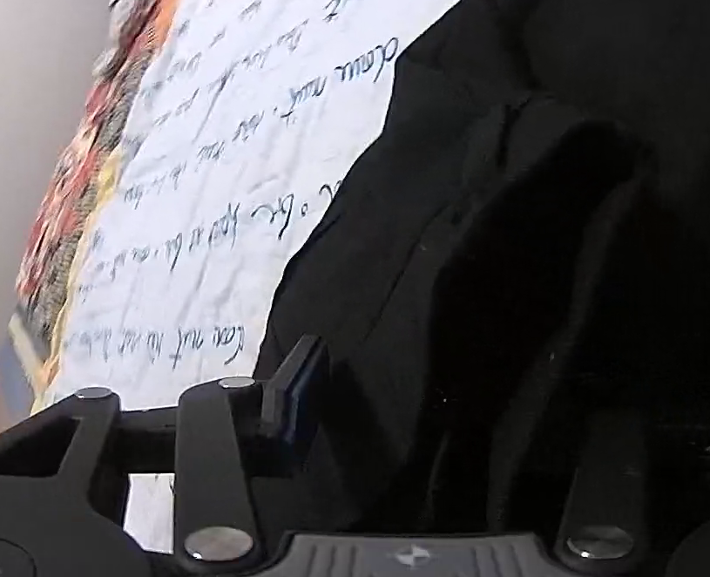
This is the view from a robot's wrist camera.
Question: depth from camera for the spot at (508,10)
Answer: 19.9 centimeters

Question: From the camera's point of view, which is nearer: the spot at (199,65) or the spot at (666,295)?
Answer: the spot at (666,295)

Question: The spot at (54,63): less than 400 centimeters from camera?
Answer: yep

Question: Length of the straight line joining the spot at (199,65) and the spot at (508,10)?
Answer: 42.2 centimeters

